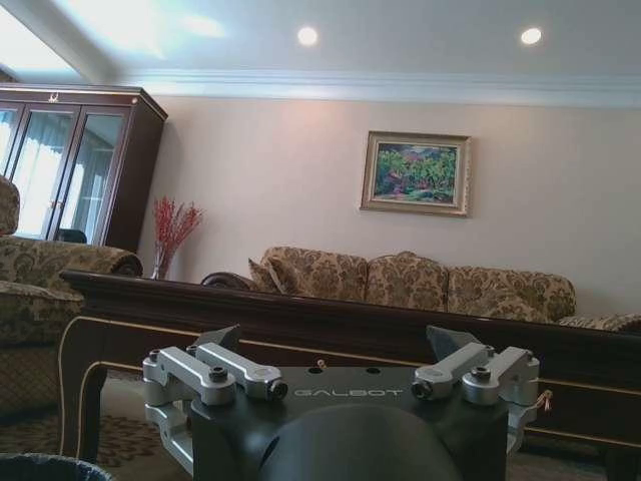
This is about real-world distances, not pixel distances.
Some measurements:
distance from the point at (276,129) to the point at (593,174) is roughly 2.4 m
Looking through the camera, the point at (409,163) is about 3.0 m away.
The straight-line distance between the point at (409,163) and the point at (54,230) is 2.7 m.
As for the point at (528,22) and the point at (276,129), the farther away is the point at (276,129).
Of the point at (593,174) and the point at (605,401), the camera is farther from the point at (593,174).
The point at (54,230) is at a depth of 2.9 m.
